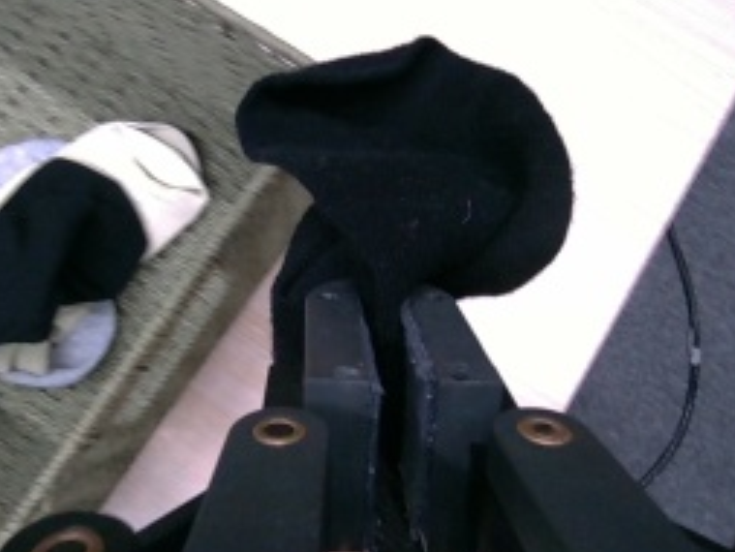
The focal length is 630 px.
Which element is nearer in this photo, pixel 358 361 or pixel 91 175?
pixel 358 361

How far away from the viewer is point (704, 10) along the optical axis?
416mm

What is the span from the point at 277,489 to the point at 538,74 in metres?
0.385

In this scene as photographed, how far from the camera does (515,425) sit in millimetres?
74

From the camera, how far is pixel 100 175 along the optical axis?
0.338 meters

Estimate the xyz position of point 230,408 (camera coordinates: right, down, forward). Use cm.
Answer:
(-7.7, 7.4, 34.8)

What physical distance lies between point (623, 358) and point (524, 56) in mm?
750

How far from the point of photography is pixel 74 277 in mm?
320

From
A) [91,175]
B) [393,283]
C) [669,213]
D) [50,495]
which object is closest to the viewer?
[393,283]

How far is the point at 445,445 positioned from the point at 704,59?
415mm

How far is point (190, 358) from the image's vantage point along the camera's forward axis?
30.9 centimetres

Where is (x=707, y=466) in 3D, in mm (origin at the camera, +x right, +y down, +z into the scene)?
(525, 297, 1011)

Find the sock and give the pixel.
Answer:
(416,178)

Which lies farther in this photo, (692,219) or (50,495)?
(692,219)

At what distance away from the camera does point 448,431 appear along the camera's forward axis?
0.259 ft

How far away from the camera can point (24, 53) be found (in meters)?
0.373

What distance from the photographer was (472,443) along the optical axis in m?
0.079

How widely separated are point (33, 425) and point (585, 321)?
31.5 cm
